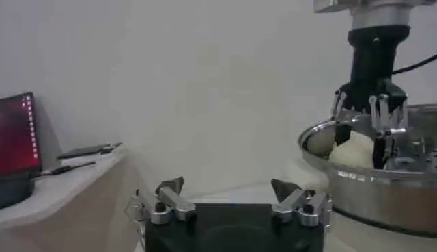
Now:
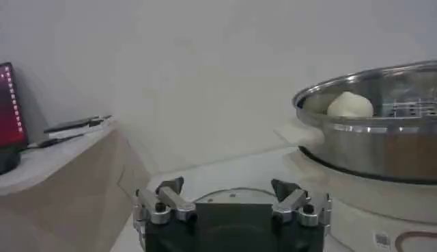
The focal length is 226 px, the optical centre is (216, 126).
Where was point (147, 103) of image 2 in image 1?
[157, 132]
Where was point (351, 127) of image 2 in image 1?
[355, 175]
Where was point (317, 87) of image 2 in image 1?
[322, 126]
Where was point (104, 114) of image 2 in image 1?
[115, 141]
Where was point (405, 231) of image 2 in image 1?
out of view
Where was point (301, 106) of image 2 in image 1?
[306, 146]
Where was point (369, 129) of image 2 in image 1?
[372, 178]
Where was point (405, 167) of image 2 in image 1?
[410, 218]
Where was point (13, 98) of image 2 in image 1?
[32, 126]
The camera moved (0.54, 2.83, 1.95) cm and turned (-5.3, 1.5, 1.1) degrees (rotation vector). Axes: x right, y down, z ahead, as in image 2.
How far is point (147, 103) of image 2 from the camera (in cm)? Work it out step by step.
Match in image 1: (157, 132)
Lens distortion: small
Corrected for the turn = (157, 132) rotated by (5.3, -1.5, -1.1) degrees = (150, 112)
Disparity in y = 112 − 103 = 9 px, too small to triangulate
Estimated depth ≈ 70.1 cm
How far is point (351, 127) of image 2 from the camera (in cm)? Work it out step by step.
Match in image 1: (355, 175)
Lens distortion: small
Corrected for the turn = (355, 175) rotated by (5.3, -1.5, -1.1) degrees = (346, 150)
Disparity in y = 150 − 127 = 23 px
Pixels from centre = 150 − 126 = 24 px
Depth = (focal length × move down − pixels from centre × move ahead) / disparity = (226 × 2.83 − 24 × 1.95) / 23 = (639.58 − 46.8) / 23 = 592.78 / 23 = 25.8 cm
